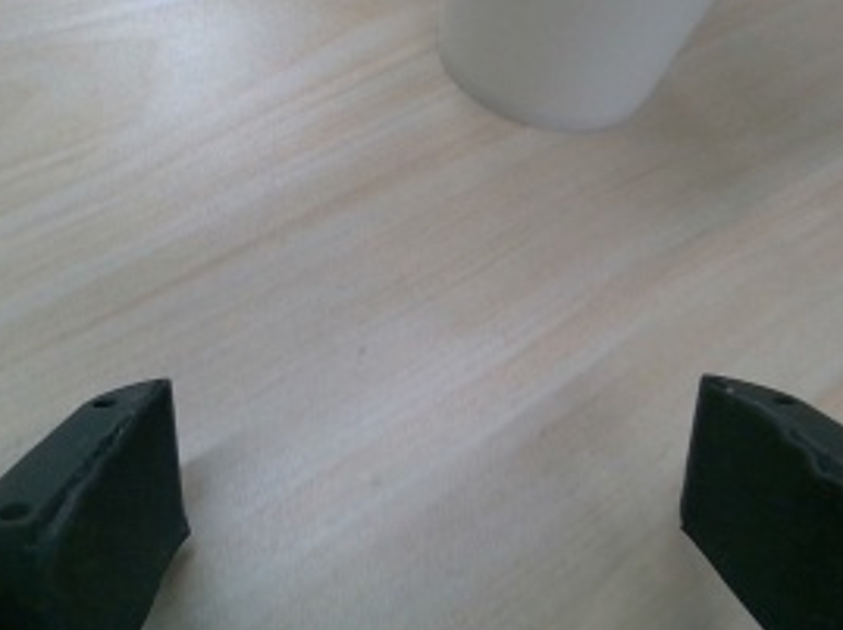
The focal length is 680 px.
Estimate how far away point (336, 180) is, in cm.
14.9
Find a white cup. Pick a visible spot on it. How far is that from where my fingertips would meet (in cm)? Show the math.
Where the fingertips would meet: at (424, 418), depth ≈ 11.4 cm
White cup: at (559, 57), depth ≈ 14.7 cm
Forward = object depth - fingertip depth = 14.7 - 11.4 = 3.3 cm
Right of the fingertips ≈ 3.2 cm
Down from the fingertips ≈ -7.6 cm
Total distance = √(forward² + right² + down²) = √(3.3² + 3.2² + (-7.6)²) = 8.9 cm
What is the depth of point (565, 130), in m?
0.163
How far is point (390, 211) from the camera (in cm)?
14.6
